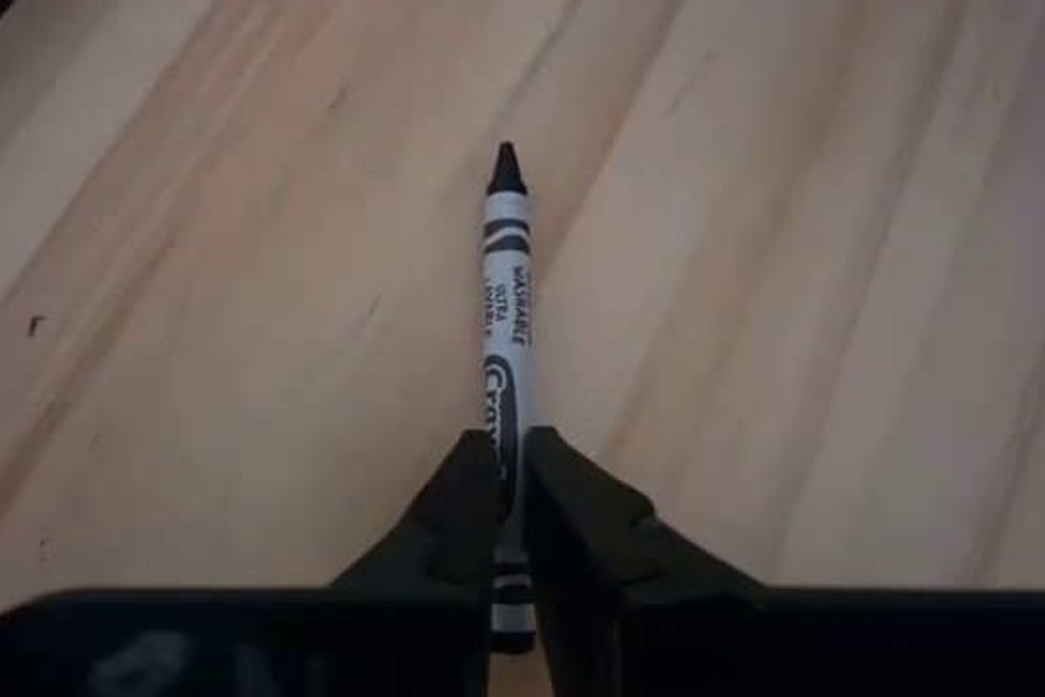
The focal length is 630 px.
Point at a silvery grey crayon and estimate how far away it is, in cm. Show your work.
Pixel: (507, 250)
Edge pixels: (505, 144), (511, 651)
Apparent size = sqrt((511 - 505)^2 + (651 - 144)^2) = 507 px
Actual size: about 8.7 cm
Distance = focal length * actual size / apparent size = 630 * 8.7 / 507 = 10.8 cm
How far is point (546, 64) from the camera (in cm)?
12.5
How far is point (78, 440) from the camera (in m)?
0.107
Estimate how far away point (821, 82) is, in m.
0.124
